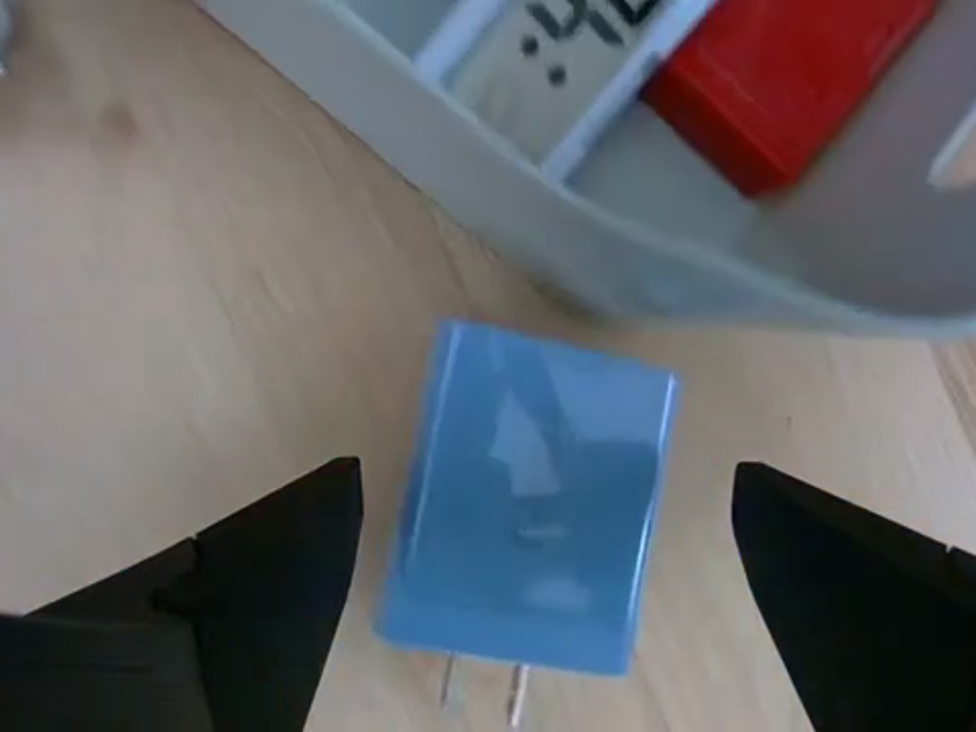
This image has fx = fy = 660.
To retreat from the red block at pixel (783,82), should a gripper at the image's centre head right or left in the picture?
left
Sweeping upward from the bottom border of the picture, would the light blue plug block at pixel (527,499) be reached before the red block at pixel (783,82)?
yes
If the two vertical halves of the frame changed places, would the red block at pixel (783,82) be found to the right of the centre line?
no
